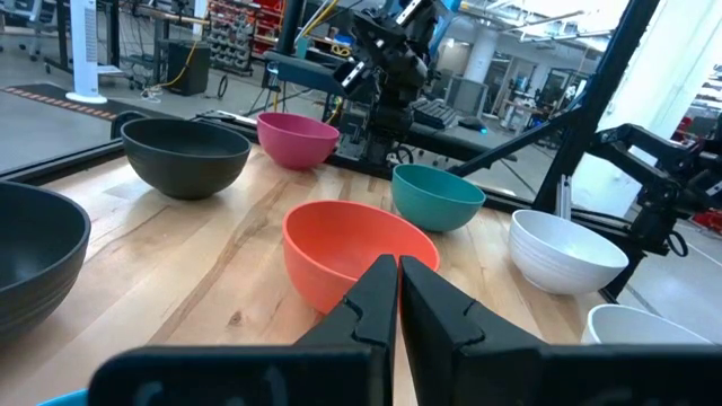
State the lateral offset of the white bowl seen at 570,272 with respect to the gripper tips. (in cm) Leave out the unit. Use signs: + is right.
23.9

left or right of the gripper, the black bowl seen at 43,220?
left

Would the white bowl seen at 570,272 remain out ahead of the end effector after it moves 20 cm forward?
yes

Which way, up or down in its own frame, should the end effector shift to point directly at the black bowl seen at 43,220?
down

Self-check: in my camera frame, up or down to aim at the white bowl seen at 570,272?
down

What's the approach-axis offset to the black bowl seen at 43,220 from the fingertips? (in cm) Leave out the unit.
15.4

